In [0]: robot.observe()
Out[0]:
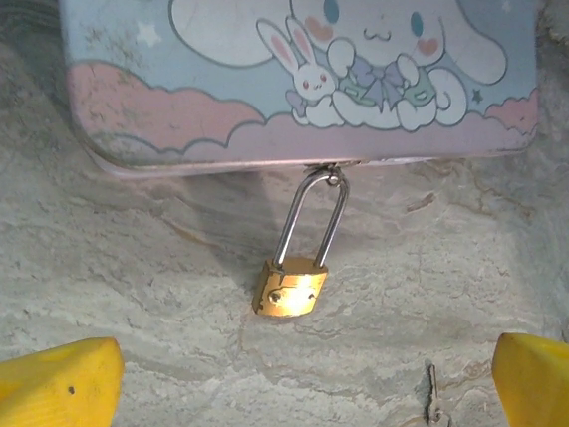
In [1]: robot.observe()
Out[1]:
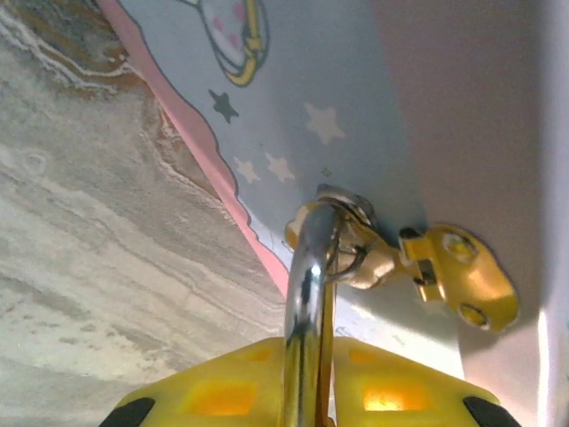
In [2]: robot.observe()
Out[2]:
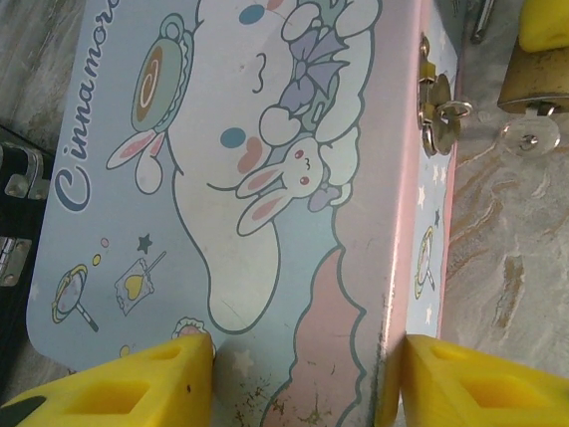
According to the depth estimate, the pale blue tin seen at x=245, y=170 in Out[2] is 9.6 centimetres from the camera.
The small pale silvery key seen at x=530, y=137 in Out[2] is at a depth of 12.9 centimetres.
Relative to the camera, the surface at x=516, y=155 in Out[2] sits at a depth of 13.1 centimetres.
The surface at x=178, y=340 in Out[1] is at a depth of 10.0 centimetres.
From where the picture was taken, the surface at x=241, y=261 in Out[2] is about 9.3 centimetres away.
